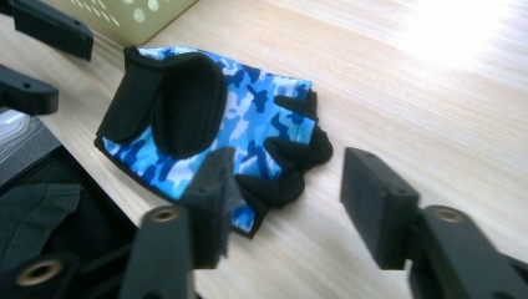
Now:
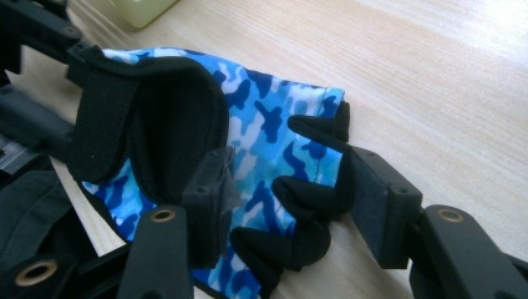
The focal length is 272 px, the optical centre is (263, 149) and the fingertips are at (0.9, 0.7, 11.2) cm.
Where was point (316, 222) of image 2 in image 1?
[295, 172]
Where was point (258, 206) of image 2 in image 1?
[252, 158]
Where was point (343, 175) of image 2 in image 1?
[315, 136]
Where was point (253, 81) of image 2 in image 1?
[246, 71]
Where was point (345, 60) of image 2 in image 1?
[313, 61]
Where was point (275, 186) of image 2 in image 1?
[266, 144]
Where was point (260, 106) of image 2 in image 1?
[251, 88]
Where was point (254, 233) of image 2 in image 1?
[249, 178]
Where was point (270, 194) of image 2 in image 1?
[263, 150]
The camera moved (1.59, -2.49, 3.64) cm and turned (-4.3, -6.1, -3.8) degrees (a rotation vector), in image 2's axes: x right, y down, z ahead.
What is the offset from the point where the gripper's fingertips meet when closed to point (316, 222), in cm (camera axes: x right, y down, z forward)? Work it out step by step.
In image 1: (295, 172)
Lens distortion: small
Without the rotation = (295, 172) rotated by (4.3, 6.1, 3.8) degrees = (324, 155)
Shift in y = 155 - 222 = -67 px
Pixels from centre = 155 - 149 = 6 px
Depth = (focal length * move down - pixels from centre * move ahead) / shift = (272 * (-2.49) - 6 * 3.64) / (-67) = (-677.28 - 21.84) / (-67) = -699.12 / (-67) = 10.4 cm
Right of the camera = (x - centre x) * depth / focal length = (316 - 263) * 10.4 / 272 = 2.0 cm
Down from the camera = (y - centre y) * depth / focal length = (222 - 149) * 10.4 / 272 = 2.8 cm
Offset = (right, down, depth) - fingertips = (2.0, 2.8, 10.4) - (0.9, 0.7, 11.2) = (1.1, 2.1, -0.8) cm
Would the fingertips close on that exact spot? maybe
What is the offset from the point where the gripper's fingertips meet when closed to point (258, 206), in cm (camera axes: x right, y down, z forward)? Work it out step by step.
In image 1: (252, 158)
Lens distortion: small
Without the rotation = (252, 158) rotated by (4.3, 6.1, 3.8) degrees = (281, 138)
Shift in y = 138 - 206 = -68 px
Pixels from centre = 138 - 149 = -11 px
Depth = (focal length * move down - pixels from centre * move ahead) / shift = (272 * (-2.49) - (-11) * 3.64) / (-68) = (-677.28 - (-40.04)) / (-68) = -637.24 / (-68) = 9.4 cm
Right of the camera = (x - centre x) * depth / focal length = (258 - 263) * 9.4 / 272 = -0.2 cm
Down from the camera = (y - centre y) * depth / focal length = (206 - 149) * 9.4 / 272 = 2.0 cm
Offset = (right, down, depth) - fingertips = (-0.2, 2.0, 9.4) - (0.9, 0.7, 11.2) = (-1.1, 1.3, -1.8) cm
Would the fingertips close on that exact spot? yes
